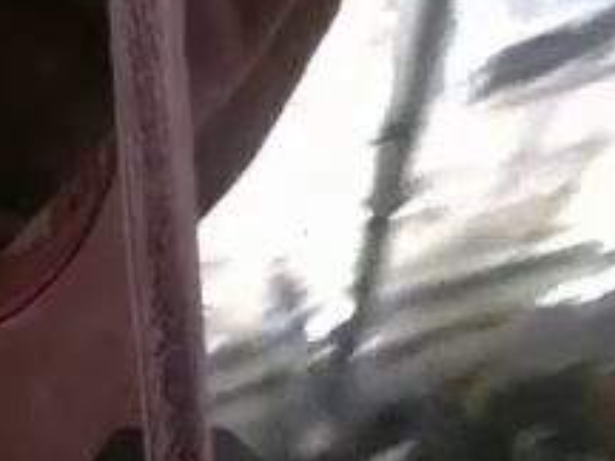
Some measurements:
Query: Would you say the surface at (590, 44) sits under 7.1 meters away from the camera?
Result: yep
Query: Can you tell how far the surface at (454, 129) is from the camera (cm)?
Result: around 381.0 centimeters
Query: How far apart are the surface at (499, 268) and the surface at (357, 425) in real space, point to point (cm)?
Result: around 95.5 centimeters
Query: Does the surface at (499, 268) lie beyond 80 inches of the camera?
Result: yep
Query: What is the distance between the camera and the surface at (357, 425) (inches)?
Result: around 169.0 inches
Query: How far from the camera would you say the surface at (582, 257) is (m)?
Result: around 4.500 meters
